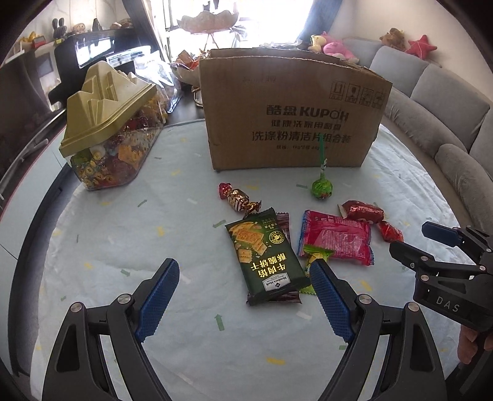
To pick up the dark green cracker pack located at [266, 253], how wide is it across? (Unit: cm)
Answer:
Approximately 4.7 centimetres
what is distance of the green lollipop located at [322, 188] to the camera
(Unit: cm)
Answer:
Approximately 20.6 centimetres
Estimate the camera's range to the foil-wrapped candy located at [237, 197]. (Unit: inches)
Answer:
Approximately 7.8 inches
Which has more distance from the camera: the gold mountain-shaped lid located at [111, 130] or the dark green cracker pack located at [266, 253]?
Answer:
The gold mountain-shaped lid
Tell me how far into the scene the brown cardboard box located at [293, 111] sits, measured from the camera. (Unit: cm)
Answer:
Approximately 18.4 centimetres
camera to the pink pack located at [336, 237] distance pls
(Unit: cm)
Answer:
Approximately 16.9 centimetres
